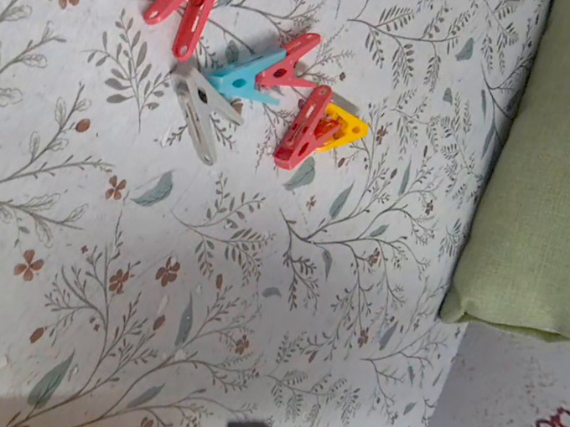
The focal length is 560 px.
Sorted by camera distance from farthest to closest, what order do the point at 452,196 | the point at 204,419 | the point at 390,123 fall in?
1. the point at 452,196
2. the point at 390,123
3. the point at 204,419

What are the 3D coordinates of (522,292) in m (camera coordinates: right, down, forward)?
(0.215, 0.065, 0.648)

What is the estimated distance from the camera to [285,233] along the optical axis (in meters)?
0.400

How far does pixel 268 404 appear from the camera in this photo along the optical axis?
456 millimetres

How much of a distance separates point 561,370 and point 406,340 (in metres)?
0.241

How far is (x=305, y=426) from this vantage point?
0.520 m

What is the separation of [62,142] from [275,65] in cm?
13.2

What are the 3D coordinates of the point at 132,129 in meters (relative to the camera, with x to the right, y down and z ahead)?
(-0.074, -0.038, 0.261)

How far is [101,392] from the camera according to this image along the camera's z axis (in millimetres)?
303

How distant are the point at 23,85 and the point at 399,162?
0.351m

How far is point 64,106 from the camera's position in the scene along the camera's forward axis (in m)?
0.226

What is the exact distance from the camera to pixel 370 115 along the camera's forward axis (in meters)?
0.441

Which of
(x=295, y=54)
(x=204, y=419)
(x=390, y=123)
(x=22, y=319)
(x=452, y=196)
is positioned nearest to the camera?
(x=22, y=319)

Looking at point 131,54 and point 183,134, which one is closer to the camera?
point 131,54

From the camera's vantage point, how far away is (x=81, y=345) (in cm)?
28.0

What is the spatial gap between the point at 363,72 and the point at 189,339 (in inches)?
8.19

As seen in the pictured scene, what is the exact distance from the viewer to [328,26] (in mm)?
363

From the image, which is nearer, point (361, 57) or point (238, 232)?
point (238, 232)

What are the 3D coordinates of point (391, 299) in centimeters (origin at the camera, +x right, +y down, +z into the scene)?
(8.7, 7.0, 57.7)

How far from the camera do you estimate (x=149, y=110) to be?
0.266 m

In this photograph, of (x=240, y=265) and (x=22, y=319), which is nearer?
(x=22, y=319)

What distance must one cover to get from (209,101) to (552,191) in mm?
440

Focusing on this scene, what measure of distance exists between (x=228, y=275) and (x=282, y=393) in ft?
0.473
